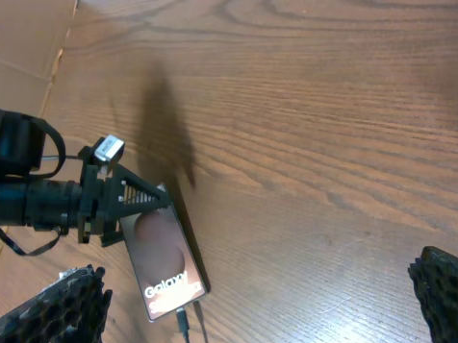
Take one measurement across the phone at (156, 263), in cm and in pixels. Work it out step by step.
Real size ~ 7.4 cm
Edge pixels: (134, 270), (192, 252)
Size in the image = sqrt((192 - 134)**2 + (270 - 252)**2) = 61 px
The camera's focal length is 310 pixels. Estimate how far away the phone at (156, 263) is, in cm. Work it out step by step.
Distance = focal length * real size / size in the image = 310 * 7.4 / 61 = 37.6 cm
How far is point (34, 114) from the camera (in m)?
0.747
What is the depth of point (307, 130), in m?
0.350
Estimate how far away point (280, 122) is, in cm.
37.1
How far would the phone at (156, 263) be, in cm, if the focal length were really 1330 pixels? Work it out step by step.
Distance = focal length * real size / size in the image = 1330 * 7.4 / 61 = 161.3 cm
